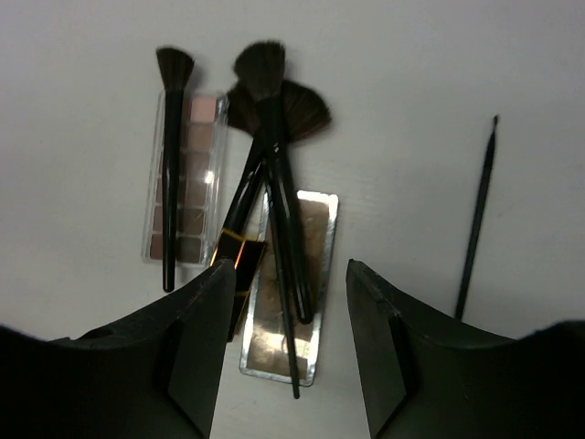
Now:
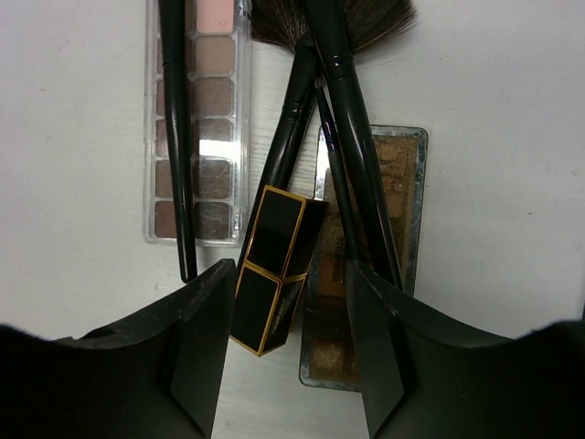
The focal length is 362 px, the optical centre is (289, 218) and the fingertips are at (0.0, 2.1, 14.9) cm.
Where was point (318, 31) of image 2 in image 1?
[266, 128]
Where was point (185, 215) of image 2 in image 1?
[169, 244]
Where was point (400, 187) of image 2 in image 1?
[319, 235]
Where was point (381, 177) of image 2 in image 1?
[305, 228]
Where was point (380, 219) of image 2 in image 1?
[294, 259]
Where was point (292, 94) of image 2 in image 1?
[248, 167]
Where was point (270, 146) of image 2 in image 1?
[231, 201]
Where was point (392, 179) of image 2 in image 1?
[314, 229]
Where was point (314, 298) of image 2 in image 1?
[254, 310]
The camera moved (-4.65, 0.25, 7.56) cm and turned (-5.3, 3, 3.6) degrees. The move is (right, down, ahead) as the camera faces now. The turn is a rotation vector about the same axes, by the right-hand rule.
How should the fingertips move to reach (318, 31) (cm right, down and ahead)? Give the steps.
Same point in image 1: (266, 128)
Lens distortion: small
Without the rotation = (266, 128) rotated by (5.3, -3, -3.6) degrees = (239, 93)
Parallax in x = 239 - 318 = -79 px
Pixels from centre = 239 - 289 = -50 px
Depth = (focal length × move right - pixels from centre × move ahead) / parallax = (362 × (-4.65) - (-50) × 7.56) / (-79) = (-1683.3 - (-378)) / (-79) = -1305.3 / (-79) = 16.5 cm
Right of the camera = (x - centre x) × depth / focal length = (318 - 289) × 16.5 / 362 = 1.3 cm
Down from the camera = (y - centre y) × depth / focal length = (31 - 218) × 16.5 / 362 = -8.5 cm
Offset = (right, down, depth) - fingertips = (1.3, -8.5, 16.5) - (0.0, 2.1, 14.9) = (1.3, -10.6, 1.6) cm
Between the fingers? no
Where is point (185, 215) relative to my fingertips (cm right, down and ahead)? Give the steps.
Same point in image 1: (169, 244)
Lens distortion: small
Without the rotation = (169, 244) rotated by (5.3, -3, -3.6) degrees = (149, 219)
Parallax in x = 149 - 185 = -36 px
Pixels from centre = 149 - 289 = -140 px
Depth = (focal length × move right - pixels from centre × move ahead) / parallax = (362 × (-4.65) - (-140) × 7.56) / (-36) = (-1683.3 - (-1058.4)) / (-36) = -624.9 / (-36) = 17.4 cm
Right of the camera = (x - centre x) × depth / focal length = (185 - 289) × 17.4 / 362 = -5.0 cm
Down from the camera = (y - centre y) × depth / focal length = (215 - 218) × 17.4 / 362 = -0.1 cm
Offset = (right, down, depth) - fingertips = (-5.0, -0.1, 17.4) - (0.0, 2.1, 14.9) = (-5.0, -2.2, 2.5) cm
Between the fingers? no
